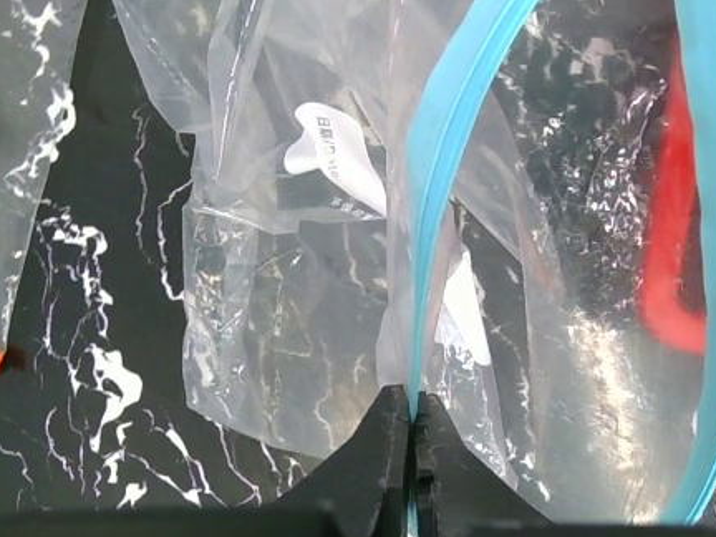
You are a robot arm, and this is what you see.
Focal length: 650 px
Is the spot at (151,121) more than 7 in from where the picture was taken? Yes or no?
Yes
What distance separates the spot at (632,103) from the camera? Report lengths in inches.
Approximately 12.4 in
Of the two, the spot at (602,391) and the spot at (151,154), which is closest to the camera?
The spot at (602,391)
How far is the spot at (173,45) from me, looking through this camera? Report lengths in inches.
Approximately 14.2 in
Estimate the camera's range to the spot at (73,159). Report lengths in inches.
Approximately 14.6 in
